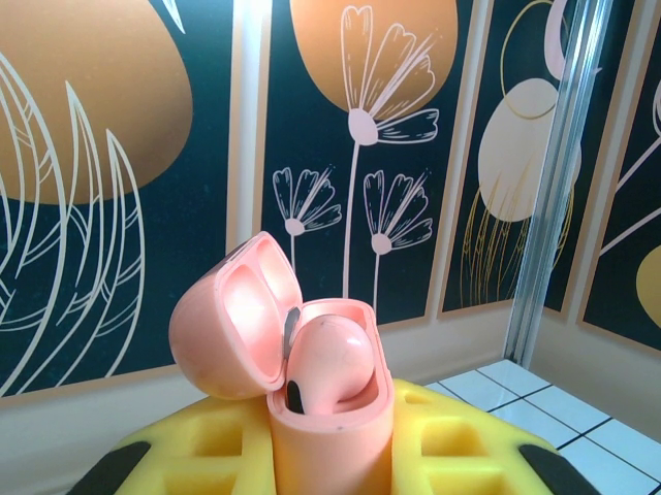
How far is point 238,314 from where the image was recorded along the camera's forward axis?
7.0cm

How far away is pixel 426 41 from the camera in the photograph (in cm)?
55.8

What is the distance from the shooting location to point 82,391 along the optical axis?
44.3cm

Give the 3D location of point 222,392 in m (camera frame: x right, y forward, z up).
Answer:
(-0.017, 0.064, -0.022)

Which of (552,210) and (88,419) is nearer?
(88,419)

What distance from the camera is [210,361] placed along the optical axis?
6.0 centimetres

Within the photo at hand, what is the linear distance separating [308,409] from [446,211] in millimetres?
638

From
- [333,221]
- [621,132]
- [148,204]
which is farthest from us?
[621,132]

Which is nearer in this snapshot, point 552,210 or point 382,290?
point 382,290

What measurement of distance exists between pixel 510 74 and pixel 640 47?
21.2 cm

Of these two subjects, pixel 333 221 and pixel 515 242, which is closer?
pixel 333 221

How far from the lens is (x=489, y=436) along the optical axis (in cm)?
6.4

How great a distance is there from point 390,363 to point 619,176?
19.82 inches

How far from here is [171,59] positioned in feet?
1.332

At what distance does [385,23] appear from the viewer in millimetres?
519

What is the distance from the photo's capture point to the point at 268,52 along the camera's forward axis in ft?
1.485

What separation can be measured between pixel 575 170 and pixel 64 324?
0.831m

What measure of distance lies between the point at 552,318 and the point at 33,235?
853 millimetres

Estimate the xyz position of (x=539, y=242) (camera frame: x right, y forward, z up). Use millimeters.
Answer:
(413, 794, 14)

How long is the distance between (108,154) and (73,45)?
0.318ft

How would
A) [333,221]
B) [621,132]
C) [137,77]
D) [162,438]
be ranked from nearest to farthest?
1. [162,438]
2. [137,77]
3. [333,221]
4. [621,132]

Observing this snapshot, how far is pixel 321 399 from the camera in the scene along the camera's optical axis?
0.065m

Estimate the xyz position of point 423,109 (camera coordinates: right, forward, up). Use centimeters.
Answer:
(13.7, 58.6, 20.2)
